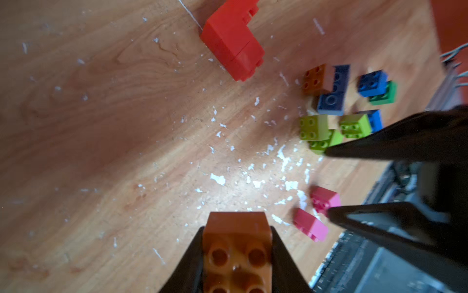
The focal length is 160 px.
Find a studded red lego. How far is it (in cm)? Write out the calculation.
Location: (325, 198)
Opposite edges: (314, 207), (334, 191)
Span in the image = sqrt((334 - 314)^2 + (207 - 191)^2) = 26 px
Real span ≈ 3.7 cm
Distance from the camera = focal length * real span / span in the image = 160 * 3.7 / 26 = 22.8 cm
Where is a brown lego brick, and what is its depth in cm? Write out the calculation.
Location: (238, 238)
Opposite edges: (203, 252), (271, 252)
Span in the image = 271 - 203 = 68 px
Real span ≈ 3.1 cm
Distance from the camera = focal length * real span / span in the image = 160 * 3.1 / 68 = 7.3 cm
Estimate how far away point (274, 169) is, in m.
0.223
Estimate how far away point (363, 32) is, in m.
0.293
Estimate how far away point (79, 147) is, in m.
0.139
